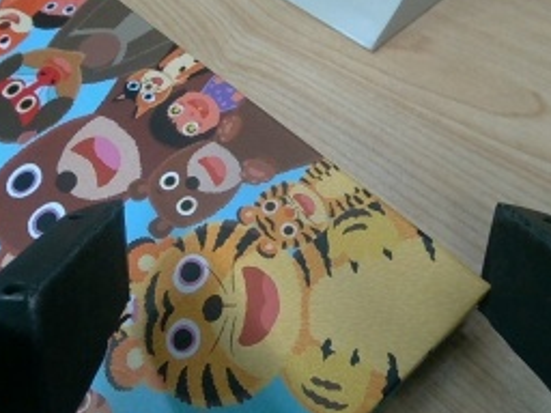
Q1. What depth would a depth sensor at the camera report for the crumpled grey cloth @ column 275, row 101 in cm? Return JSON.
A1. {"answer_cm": null}

